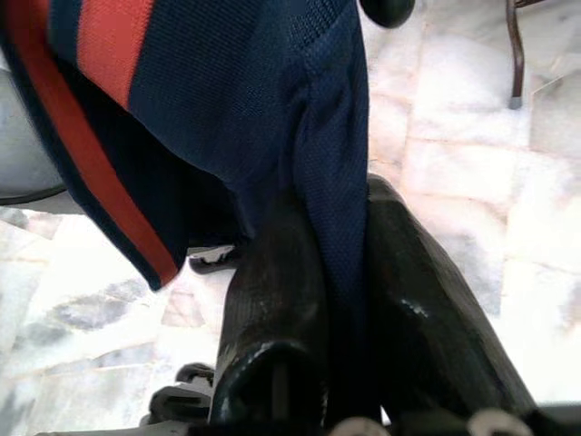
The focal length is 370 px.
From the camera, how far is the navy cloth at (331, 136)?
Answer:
about 6.9 centimeters
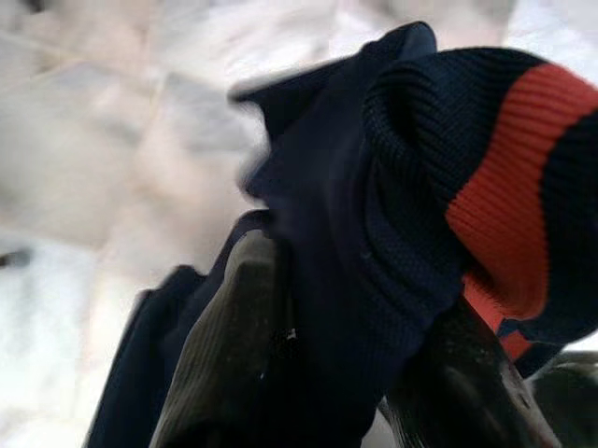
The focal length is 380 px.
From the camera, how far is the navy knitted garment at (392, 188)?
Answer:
about 5.7 centimeters
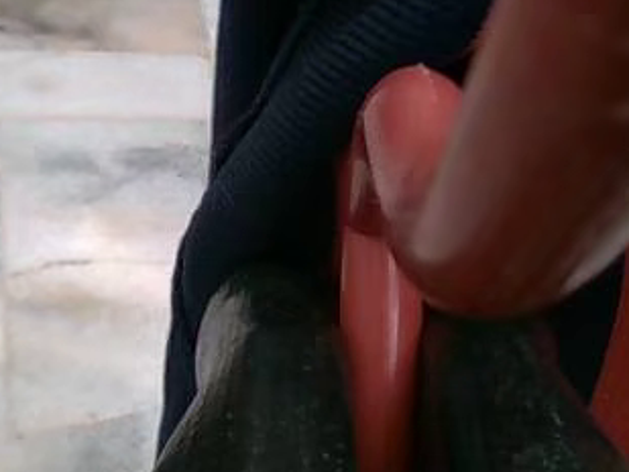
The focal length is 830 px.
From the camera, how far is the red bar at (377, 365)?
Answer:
about 7.0 centimeters
